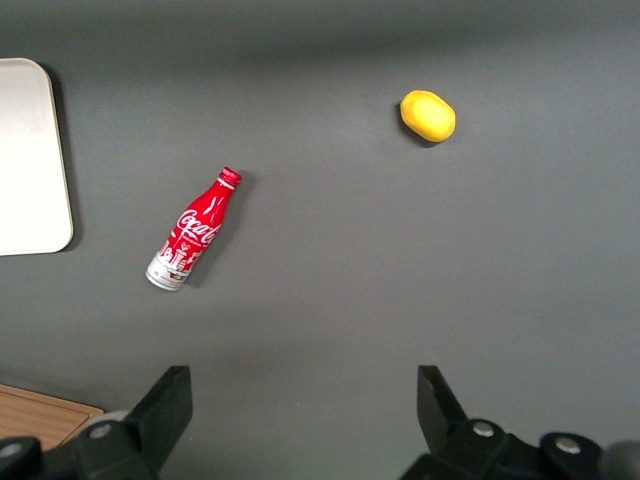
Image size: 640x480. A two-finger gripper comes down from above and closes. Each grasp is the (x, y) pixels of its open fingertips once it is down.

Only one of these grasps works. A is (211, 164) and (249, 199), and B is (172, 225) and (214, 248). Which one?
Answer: B

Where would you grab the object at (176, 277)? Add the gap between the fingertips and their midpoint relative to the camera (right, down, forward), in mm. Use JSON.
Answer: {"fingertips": [[177, 213], [220, 242]], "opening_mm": 72, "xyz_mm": [-179, -17, 549]}

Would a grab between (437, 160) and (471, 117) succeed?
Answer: No

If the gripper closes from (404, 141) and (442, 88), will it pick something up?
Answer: Yes

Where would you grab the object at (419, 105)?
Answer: [[412, 140], [440, 93]]

